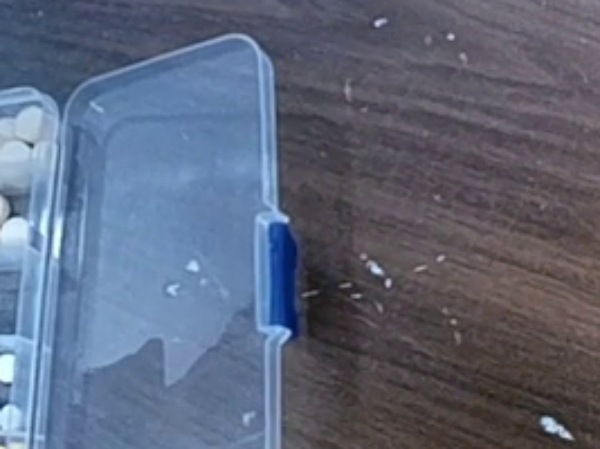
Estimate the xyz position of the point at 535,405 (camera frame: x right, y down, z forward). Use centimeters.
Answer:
(5.9, 4.4, 17.9)

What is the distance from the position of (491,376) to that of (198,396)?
7.4 cm

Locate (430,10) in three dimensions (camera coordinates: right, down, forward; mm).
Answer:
(40, -63, 221)

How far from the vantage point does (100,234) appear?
213mm

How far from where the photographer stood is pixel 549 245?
19.2 cm

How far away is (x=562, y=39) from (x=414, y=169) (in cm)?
6.0

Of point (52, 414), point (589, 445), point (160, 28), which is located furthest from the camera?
point (160, 28)

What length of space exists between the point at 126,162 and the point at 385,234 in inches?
3.10

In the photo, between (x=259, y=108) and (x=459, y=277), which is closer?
(x=459, y=277)

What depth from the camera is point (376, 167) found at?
0.680ft

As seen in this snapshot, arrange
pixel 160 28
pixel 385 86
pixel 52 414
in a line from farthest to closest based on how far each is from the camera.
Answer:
pixel 160 28
pixel 385 86
pixel 52 414

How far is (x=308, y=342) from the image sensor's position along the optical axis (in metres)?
0.194

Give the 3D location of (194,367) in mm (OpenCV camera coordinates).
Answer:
(-27, 37, 196)

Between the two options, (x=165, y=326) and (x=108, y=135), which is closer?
(x=165, y=326)

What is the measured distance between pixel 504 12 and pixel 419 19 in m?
0.026

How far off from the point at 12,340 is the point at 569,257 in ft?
0.494

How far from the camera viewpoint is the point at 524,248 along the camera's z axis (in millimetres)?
193

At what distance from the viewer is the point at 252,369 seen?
0.193 m

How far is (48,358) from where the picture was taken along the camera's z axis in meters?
0.197

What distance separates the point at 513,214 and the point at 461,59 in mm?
48

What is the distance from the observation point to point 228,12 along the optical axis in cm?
23.3

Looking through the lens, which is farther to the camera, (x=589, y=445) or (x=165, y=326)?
(x=165, y=326)

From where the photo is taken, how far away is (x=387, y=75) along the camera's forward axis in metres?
0.216
